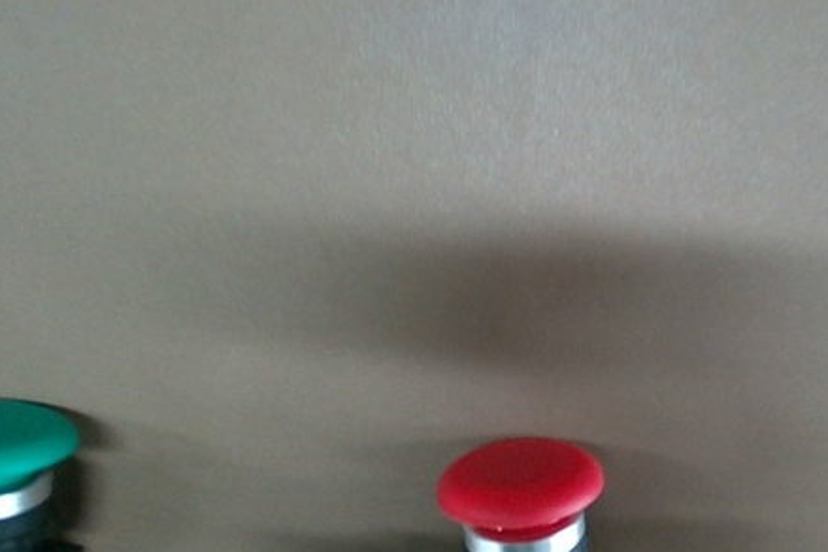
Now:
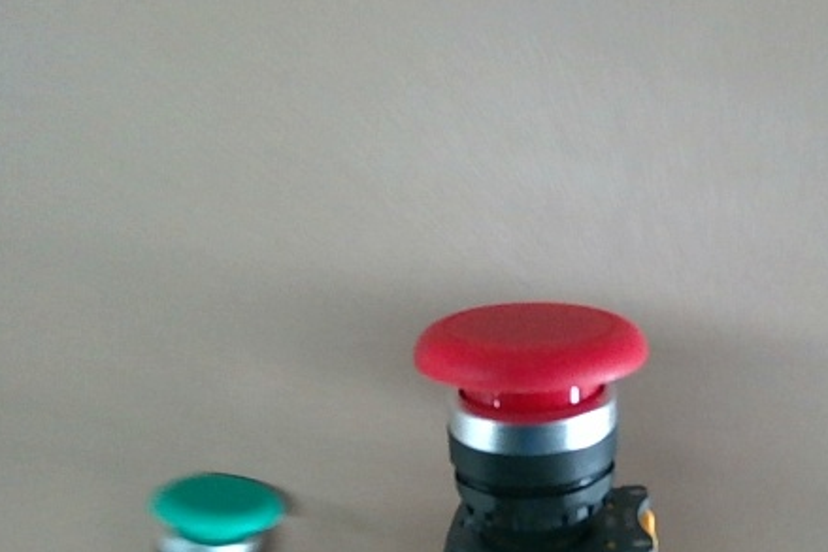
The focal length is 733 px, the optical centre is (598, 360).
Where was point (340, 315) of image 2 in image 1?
[136, 157]
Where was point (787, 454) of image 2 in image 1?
[806, 324]
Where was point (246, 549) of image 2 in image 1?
[20, 505]
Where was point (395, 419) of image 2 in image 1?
[237, 307]
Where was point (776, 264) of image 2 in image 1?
[777, 35]
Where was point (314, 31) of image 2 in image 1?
out of view
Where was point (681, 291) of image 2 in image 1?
[638, 85]
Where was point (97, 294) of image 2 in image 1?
out of view
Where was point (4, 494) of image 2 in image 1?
out of view
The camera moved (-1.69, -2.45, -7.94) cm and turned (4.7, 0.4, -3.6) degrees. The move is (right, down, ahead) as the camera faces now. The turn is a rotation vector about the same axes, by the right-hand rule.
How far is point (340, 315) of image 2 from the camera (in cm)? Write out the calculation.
Same point in image 1: (136, 157)
Lens distortion: small
Corrected for the turn = (136, 157) rotated by (-4.7, -0.4, 3.6) degrees = (150, 192)
Shift in x = 150 - 340 = -190 px
Pixels from centre = 150 - 598 = -448 px
Depth = (focal length · move right - pixels from centre · move ahead) / shift = (733 · (-1.69) - (-448) · (-7.94)) / (-190) = (-1238.77 - 3557.12) / (-190) = -4795.89 / (-190) = 25.2 cm
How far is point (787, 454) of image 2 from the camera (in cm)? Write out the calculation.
Same point in image 1: (806, 324)
Lens distortion: small
Corrected for the turn = (806, 324) rotated by (-4.7, -0.4, 3.6) degrees = (800, 397)
Shift in y = 397 - 454 = -57 px
Pixels from centre = 397 - 360 = 37 px
Depth = (focal length · move down - pixels from centre · move ahead) / shift = (733 · (-2.45) - 37 · (-7.94)) / (-57) = (-1795.85 - (-293.78)) / (-57) = -1502.07 / (-57) = 26.4 cm
